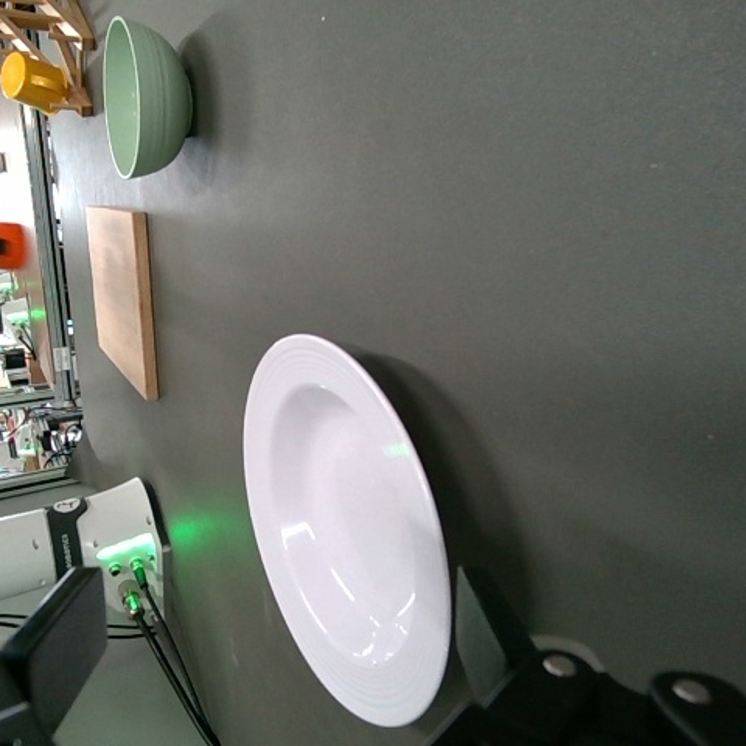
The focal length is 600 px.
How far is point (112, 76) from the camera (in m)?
0.568
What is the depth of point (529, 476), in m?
0.249
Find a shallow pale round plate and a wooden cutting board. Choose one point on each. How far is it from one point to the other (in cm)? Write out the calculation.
Shallow pale round plate: pixel (341, 498), depth ~ 37.4 cm
Wooden cutting board: pixel (115, 232), depth ~ 80.1 cm
Offset across the image ~ 38.6 cm
Depth offset = 80.1 - 37.4 = 42.7 cm
Total distance = sqrt(offset across the image**2 + depth offset**2) = sqrt(38.6**2 + 42.7**2) = 57.6 cm
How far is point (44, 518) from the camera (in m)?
0.836
